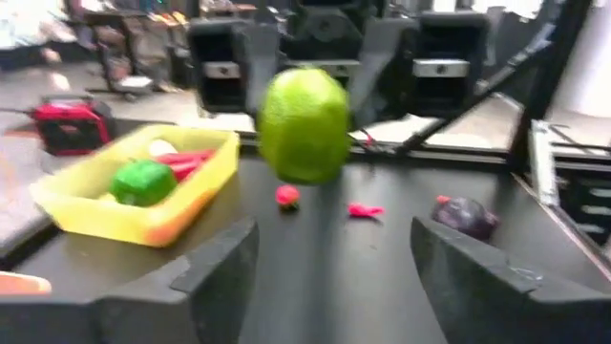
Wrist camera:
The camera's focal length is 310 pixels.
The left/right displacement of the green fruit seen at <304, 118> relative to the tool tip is 0.5 in left.
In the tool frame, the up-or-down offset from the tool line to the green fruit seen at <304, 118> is 1.3 in up.
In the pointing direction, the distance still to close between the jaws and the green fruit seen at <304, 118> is 1.1 in.
